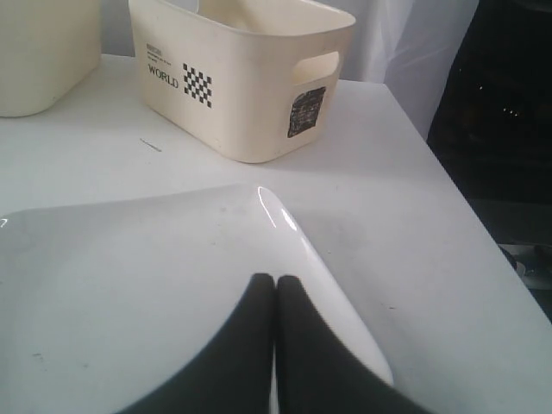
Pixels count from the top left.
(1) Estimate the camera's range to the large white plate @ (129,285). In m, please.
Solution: I'd say 0.319 metres.
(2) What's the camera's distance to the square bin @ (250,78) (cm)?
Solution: I'd estimate 39.4 centimetres.
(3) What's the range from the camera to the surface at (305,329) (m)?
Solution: 0.085 metres or so.
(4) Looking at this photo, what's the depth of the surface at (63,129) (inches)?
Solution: It's roughly 19.4 inches from the lens.
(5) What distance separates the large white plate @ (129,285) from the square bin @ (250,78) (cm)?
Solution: I'd say 20.8 centimetres.
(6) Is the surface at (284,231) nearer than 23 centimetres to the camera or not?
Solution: no
